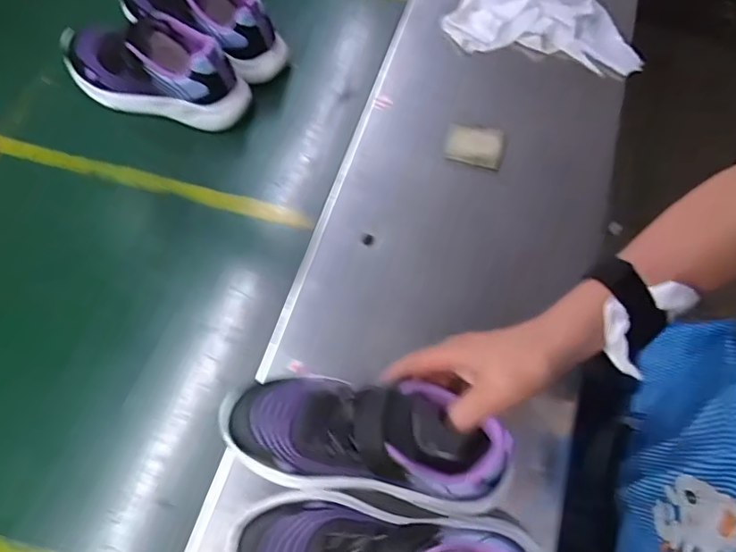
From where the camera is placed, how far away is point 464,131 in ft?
1.790

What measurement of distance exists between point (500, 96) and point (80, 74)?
0.471m

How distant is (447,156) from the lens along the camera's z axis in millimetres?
543

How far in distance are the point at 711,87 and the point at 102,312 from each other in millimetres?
1640

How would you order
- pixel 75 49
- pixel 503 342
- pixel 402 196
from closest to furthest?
pixel 503 342 < pixel 402 196 < pixel 75 49

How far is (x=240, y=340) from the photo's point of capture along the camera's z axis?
1.667 feet

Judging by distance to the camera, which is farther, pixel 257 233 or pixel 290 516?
pixel 257 233

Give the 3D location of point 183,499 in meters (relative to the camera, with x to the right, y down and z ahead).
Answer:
(-0.151, 0.185, 0.449)

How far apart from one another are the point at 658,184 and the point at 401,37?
1.382 m

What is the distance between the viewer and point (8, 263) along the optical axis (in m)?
0.561

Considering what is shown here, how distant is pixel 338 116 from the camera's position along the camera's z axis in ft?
1.997

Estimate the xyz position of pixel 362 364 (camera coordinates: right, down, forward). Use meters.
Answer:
(-0.005, 0.079, 0.472)

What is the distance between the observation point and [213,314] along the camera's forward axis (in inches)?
20.51

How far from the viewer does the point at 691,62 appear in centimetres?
138.3

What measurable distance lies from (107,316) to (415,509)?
0.347 m

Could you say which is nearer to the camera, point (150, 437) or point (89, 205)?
point (150, 437)

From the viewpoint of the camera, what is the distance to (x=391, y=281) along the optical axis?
50.3 centimetres

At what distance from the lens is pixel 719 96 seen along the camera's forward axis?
1.471 m

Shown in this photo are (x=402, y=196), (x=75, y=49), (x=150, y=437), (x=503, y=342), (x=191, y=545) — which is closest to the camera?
(x=503, y=342)

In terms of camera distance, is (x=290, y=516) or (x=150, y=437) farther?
(x=150, y=437)

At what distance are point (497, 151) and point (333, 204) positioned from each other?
178 millimetres

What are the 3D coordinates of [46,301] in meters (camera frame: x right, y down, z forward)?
(-0.318, 0.025, 0.549)

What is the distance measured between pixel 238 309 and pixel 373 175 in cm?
18.7
